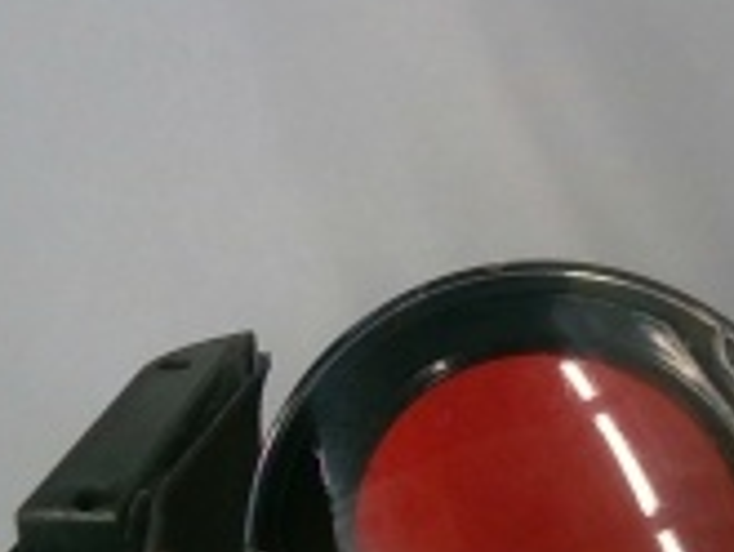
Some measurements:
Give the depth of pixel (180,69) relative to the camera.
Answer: 21.0 centimeters.
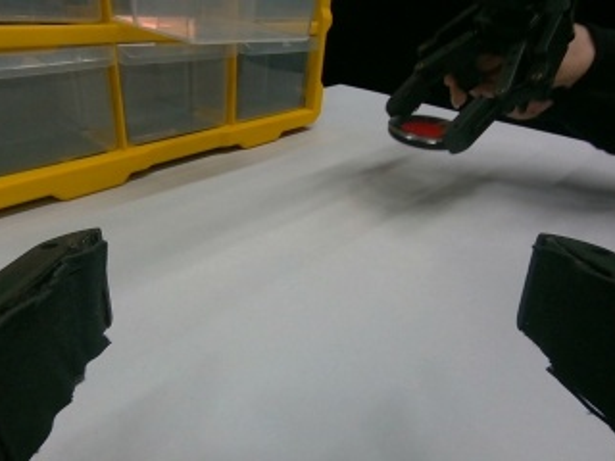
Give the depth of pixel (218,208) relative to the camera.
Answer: 32.1 centimeters.
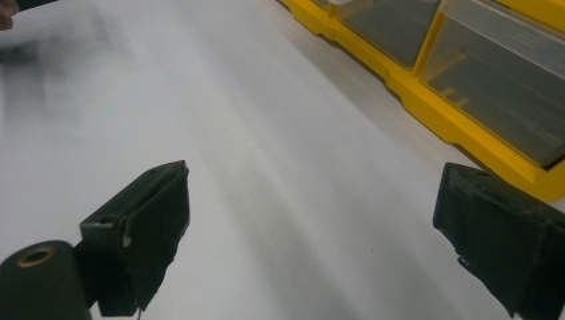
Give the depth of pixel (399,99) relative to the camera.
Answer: 28.1 centimeters.
